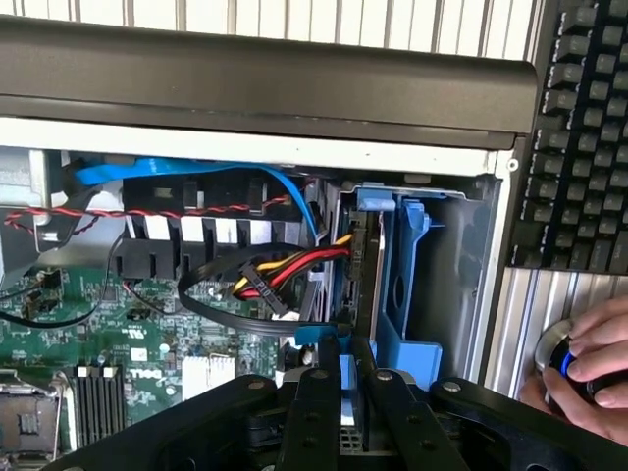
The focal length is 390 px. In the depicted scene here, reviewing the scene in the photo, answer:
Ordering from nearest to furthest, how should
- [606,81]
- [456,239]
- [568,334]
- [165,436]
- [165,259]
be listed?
[165,436], [456,239], [165,259], [606,81], [568,334]

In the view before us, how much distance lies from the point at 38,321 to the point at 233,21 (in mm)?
294

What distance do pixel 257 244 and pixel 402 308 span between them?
0.307 feet

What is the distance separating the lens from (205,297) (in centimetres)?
32.6

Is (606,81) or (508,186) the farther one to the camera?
(606,81)

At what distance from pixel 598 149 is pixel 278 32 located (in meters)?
0.270

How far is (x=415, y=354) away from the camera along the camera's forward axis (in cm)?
19.4

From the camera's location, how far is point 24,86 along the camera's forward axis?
14.4 cm

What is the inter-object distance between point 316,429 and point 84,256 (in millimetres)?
311

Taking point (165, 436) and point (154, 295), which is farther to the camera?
point (154, 295)

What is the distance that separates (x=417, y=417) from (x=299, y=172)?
0.420 feet

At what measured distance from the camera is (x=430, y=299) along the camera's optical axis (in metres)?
0.243

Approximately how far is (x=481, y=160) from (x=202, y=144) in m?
0.114

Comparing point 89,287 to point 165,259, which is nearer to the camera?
point 165,259

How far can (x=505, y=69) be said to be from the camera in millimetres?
156

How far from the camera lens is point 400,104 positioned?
0.501 feet

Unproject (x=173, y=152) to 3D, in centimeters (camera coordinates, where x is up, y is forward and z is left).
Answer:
(3.5, 15.3, 5.6)

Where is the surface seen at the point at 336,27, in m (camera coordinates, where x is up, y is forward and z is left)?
(0.170, 0.308, -0.018)

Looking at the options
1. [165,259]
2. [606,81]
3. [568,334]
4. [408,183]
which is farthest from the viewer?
[568,334]

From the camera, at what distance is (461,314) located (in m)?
0.201

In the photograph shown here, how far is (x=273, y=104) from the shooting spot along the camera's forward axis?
15.0 cm

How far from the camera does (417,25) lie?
31.1 cm

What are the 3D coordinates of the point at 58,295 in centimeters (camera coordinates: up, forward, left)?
(-4.7, 31.8, 21.2)
